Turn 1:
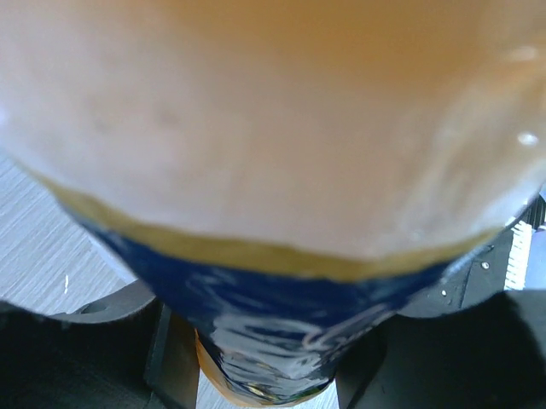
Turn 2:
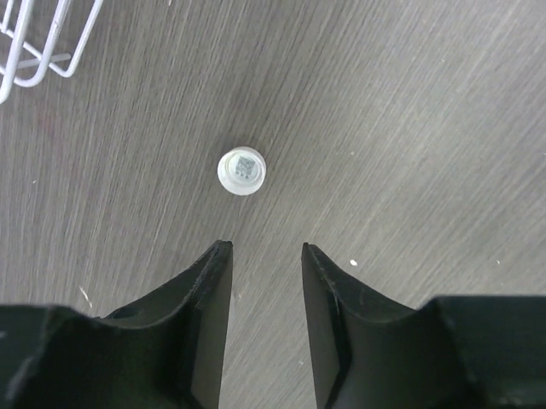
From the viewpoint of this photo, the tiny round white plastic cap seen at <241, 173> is 21.9 cm away.
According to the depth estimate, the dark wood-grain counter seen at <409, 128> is 20.0 cm from the camera.
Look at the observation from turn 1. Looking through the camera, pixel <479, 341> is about 4.5 cm away.
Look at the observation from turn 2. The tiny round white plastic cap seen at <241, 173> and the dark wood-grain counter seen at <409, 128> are 10.8 cm apart.
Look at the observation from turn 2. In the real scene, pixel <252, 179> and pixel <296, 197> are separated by 3.3 cm, point to point.
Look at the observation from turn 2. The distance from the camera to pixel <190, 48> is 20.1 cm.
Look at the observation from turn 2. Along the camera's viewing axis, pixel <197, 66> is 20.5 cm out.
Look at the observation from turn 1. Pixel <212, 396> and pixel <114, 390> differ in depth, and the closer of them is pixel <114, 390>.
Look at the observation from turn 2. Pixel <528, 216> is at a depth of 21.0 cm.
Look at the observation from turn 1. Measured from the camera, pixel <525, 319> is 3.8 cm away.
